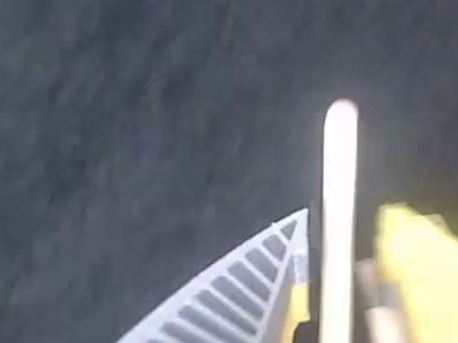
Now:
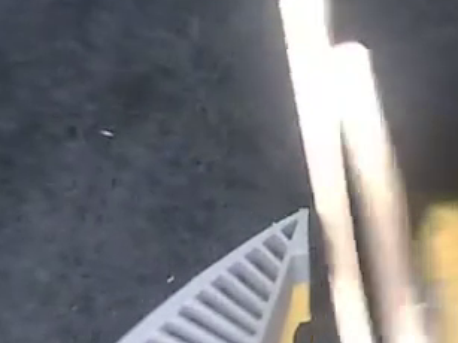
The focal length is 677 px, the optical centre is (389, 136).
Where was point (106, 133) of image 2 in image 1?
hidden
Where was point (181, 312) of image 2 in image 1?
on the gripper
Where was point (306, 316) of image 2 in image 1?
on the gripper
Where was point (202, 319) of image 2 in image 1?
on the gripper
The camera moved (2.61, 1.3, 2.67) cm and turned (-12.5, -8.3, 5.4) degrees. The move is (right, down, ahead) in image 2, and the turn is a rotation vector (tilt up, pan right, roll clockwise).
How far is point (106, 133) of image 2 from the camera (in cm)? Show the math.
Same point in image 1: hidden, so can't triangulate
Depth by eye ≈ 11.6 cm
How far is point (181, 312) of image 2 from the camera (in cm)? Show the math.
Same point in image 1: it moves with the camera, so can't triangulate
Depth by eye ≈ 9.7 cm
